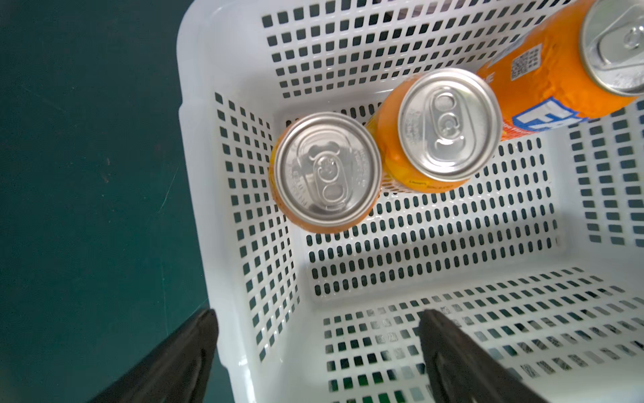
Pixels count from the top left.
Operator: How far back from the lens is the white perforated basket at 517,252 in inches?
Robot: Roughly 9.0 inches from the viewpoint.
Operator: How far back from the lens is the grapefruit can at 325,168 in inches?
Robot: Roughly 4.5 inches from the viewpoint.
Operator: Is the width of the grapefruit can at 325,168 above 3 inches? (Y/N)
Robot: N
